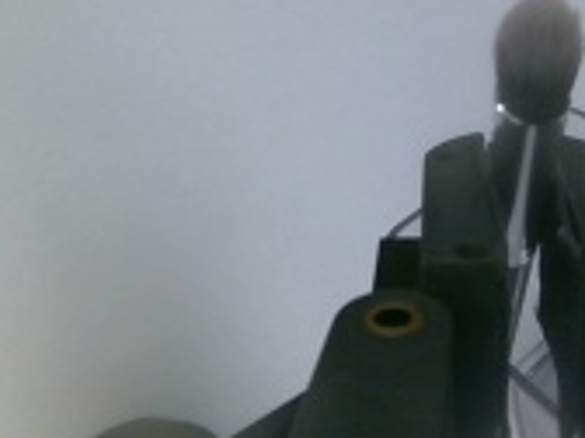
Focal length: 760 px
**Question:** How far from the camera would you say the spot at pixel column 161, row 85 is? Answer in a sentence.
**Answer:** It's about 392 mm away.

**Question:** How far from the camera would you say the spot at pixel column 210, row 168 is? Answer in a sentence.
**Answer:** It's about 345 mm away.

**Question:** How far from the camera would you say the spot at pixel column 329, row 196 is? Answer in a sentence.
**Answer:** It's about 315 mm away.

